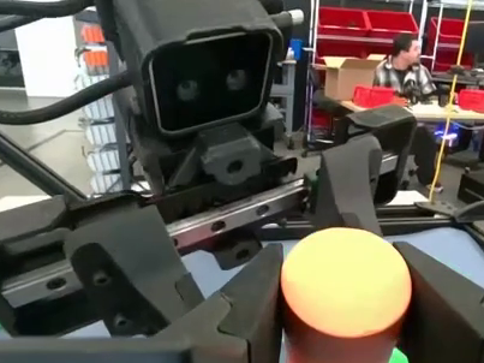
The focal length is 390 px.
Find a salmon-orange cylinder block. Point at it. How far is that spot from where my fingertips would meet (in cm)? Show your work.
Where the fingertips would meet: at (336, 257), depth ≈ 10.9 cm
Salmon-orange cylinder block: at (346, 279), depth ≈ 8.3 cm
Ahead = object depth − fingertip depth = 8.3 − 10.9 = -2.6 cm
Right of the fingertips ≈ 0.0 cm
Down from the fingertips ≈ 0.0 cm
Straight-line distance = √(ahead² + right² + down²) = √((-2.6)² + 0.0² + 0.0²) = 2.6 cm
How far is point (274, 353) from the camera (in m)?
0.08
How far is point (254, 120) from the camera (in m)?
0.16
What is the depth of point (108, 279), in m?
0.13
